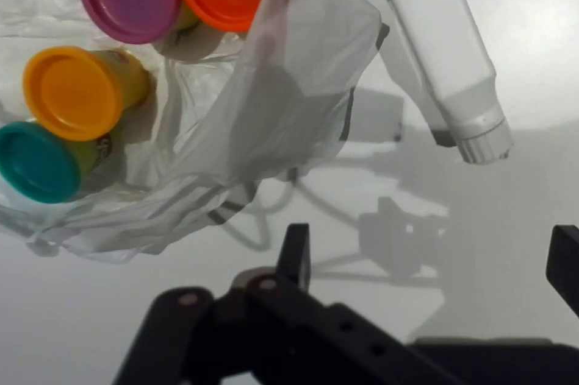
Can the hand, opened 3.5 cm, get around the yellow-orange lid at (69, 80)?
No.
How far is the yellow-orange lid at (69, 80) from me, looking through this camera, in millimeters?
242 mm.
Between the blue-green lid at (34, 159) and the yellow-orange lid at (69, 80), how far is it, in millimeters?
53 mm.
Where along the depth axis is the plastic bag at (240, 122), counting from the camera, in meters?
0.219 m.
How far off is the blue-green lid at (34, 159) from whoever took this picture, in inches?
10.1 in.
